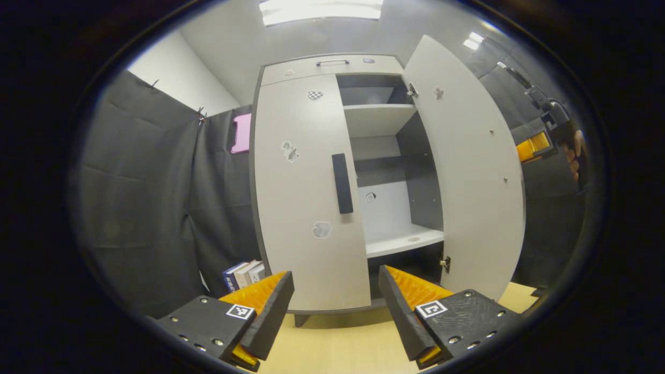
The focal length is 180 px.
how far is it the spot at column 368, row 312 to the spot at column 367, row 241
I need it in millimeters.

298

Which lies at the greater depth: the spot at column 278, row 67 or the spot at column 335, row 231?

spot at column 278, row 67

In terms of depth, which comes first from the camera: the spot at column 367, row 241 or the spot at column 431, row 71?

spot at column 431, row 71

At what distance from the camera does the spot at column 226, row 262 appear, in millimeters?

835

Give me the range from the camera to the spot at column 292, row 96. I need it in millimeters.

445

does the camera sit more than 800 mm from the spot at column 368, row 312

Nope

